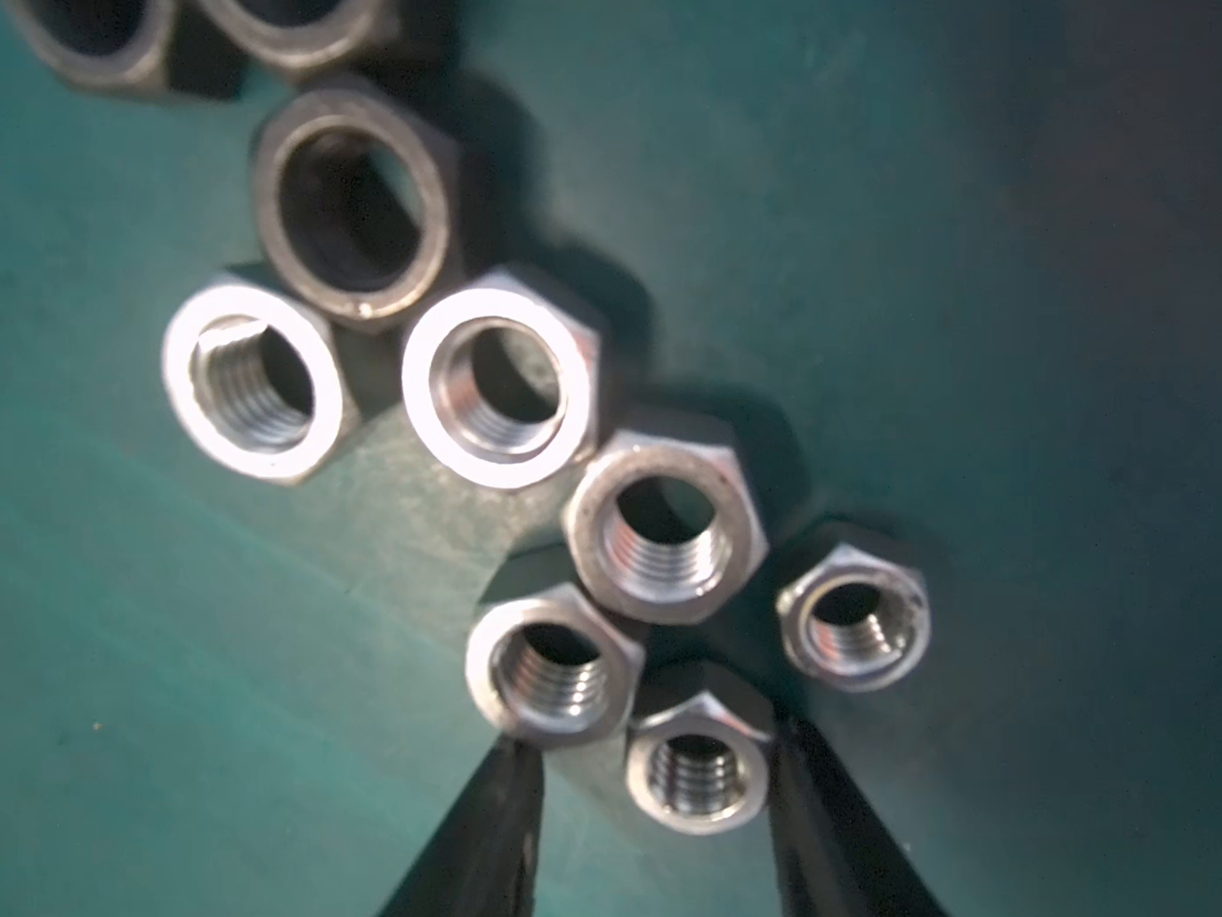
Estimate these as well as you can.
- Which way would a fan aimed from the silver nut seen at column 701, row 733 at the black nut seen at column 108, row 20 push the air, left or right as seen by the camera?
- left
- If crop_x is updated from the black nut seen at column 108, row 20's center x to the silver nut seen at column 701, row 733's center x, does the crop move toward the right or left?
- right
